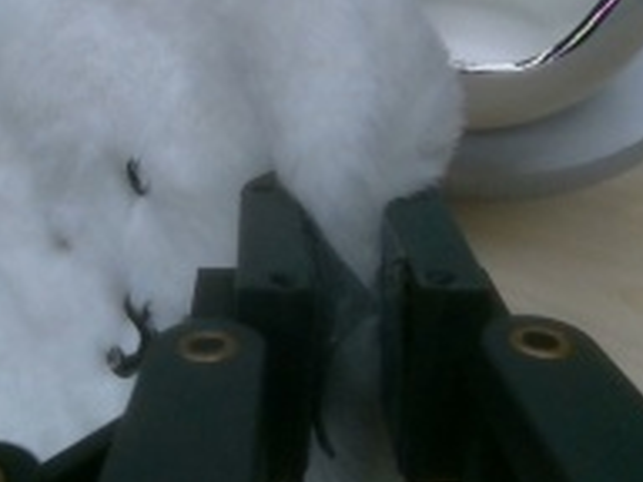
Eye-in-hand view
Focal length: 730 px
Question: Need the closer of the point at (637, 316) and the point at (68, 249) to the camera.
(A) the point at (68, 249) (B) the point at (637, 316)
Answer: (A) the point at (68, 249)

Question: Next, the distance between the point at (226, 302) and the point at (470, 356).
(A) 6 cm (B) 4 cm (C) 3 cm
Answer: (C) 3 cm

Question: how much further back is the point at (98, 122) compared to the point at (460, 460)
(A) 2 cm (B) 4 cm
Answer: (B) 4 cm

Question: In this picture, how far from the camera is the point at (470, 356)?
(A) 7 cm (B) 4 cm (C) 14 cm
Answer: (A) 7 cm

